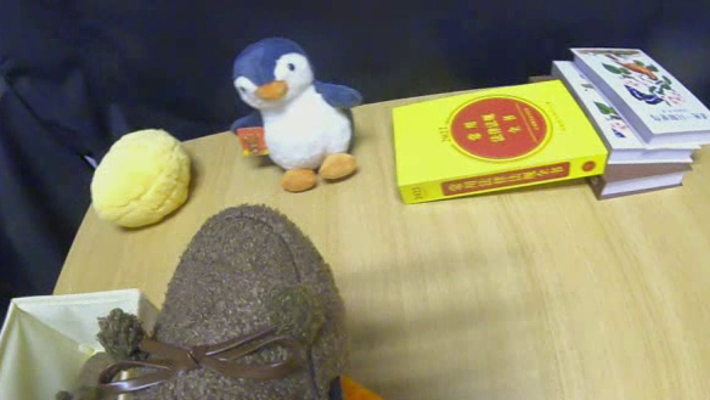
<question>distance camera the spot at <480, 311></question>
<answer>The depth of the spot at <480, 311> is 0.383 meters.</answer>
<question>By what amount is the spot at <435, 147> deeper than the spot at <255, 219>?</question>
<answer>Along the viewing axis, the spot at <435, 147> lies beyond the spot at <255, 219> by 0.328 meters.</answer>
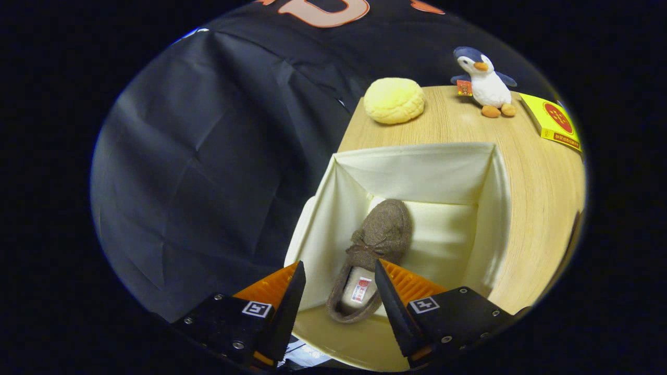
<question>distance camera the spot at <268, 298></question>
<answer>The depth of the spot at <268, 298> is 0.077 meters.</answer>
<question>By what amount is the spot at <318, 90> deeper than the spot at <443, 267>?</question>
<answer>Along the viewing axis, the spot at <318, 90> lies beyond the spot at <443, 267> by 0.454 meters.</answer>
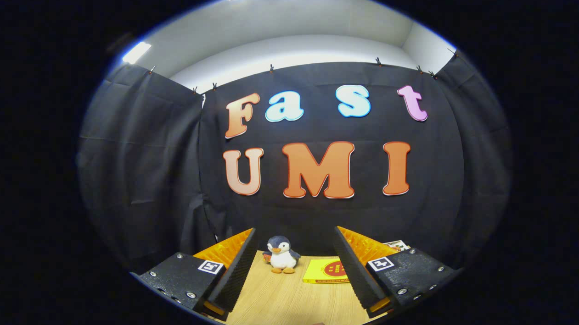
<question>distance camera the spot at <390, 109></question>
<answer>The depth of the spot at <390, 109> is 0.634 meters.</answer>
<question>By what amount is the spot at <193, 209> deeper than the spot at <272, 258>?</question>
<answer>Along the viewing axis, the spot at <193, 209> lies beyond the spot at <272, 258> by 0.345 meters.</answer>
